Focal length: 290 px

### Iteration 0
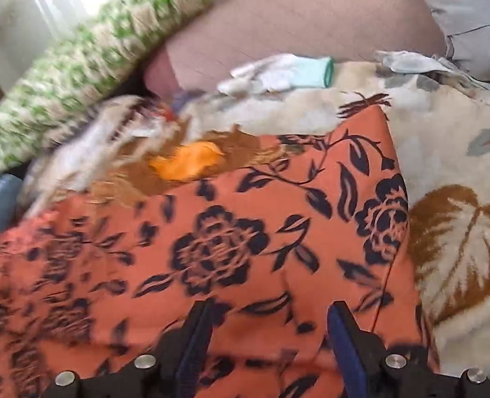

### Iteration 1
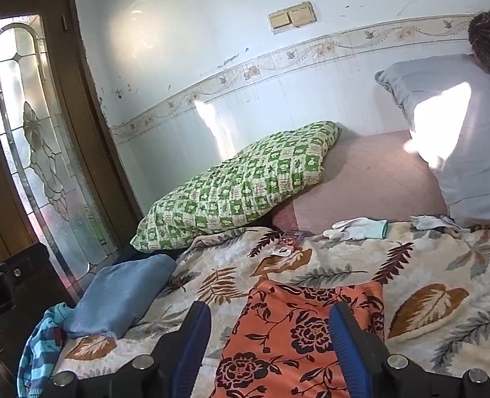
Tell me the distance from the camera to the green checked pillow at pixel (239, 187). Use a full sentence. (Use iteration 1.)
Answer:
The depth of the green checked pillow at pixel (239, 187) is 814 mm.
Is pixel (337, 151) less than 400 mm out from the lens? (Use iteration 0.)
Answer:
Yes
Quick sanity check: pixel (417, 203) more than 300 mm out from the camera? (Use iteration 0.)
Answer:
No
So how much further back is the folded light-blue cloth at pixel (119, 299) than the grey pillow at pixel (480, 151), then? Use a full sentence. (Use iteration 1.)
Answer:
The folded light-blue cloth at pixel (119, 299) is farther from the camera than the grey pillow at pixel (480, 151) by 175 mm.
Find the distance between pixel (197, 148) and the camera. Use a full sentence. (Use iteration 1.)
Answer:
Pixel (197, 148) lies at roughly 1293 mm from the camera.
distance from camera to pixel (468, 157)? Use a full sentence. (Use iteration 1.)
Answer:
The estimated depth of pixel (468, 157) from the camera is 492 mm.
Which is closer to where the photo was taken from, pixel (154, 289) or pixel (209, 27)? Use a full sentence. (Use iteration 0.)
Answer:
Between pixel (154, 289) and pixel (209, 27), the lens is nearest to pixel (154, 289).
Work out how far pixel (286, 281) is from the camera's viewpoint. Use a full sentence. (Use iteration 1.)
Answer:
In camera coordinates, pixel (286, 281) has a depth of 617 mm.
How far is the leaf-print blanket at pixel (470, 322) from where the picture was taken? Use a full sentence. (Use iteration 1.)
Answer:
The distance between the lens and the leaf-print blanket at pixel (470, 322) is 313 mm.
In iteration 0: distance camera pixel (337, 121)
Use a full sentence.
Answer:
The range from the camera to pixel (337, 121) is 288 mm.
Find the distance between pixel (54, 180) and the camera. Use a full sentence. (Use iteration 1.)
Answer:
The distance from the camera to pixel (54, 180) is 1097 mm.
